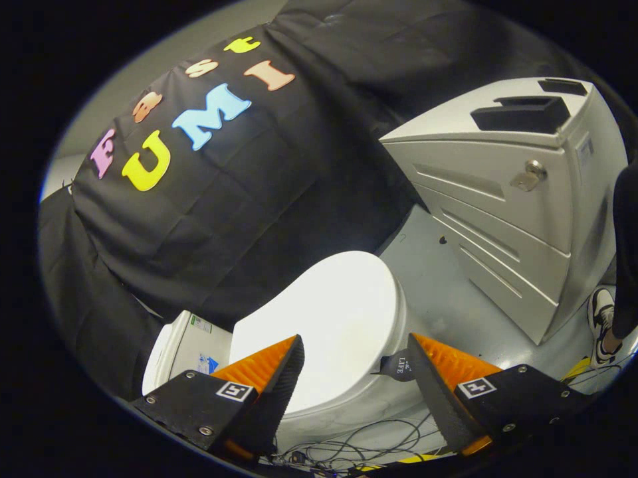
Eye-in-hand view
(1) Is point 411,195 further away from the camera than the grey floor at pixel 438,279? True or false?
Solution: True
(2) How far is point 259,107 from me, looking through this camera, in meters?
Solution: ~0.846m
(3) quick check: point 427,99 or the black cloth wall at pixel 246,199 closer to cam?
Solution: Point 427,99
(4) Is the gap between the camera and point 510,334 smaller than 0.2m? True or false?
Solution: False
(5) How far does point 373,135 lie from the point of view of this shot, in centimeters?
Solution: ~97.6cm
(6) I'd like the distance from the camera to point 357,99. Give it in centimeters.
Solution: ~85.2cm
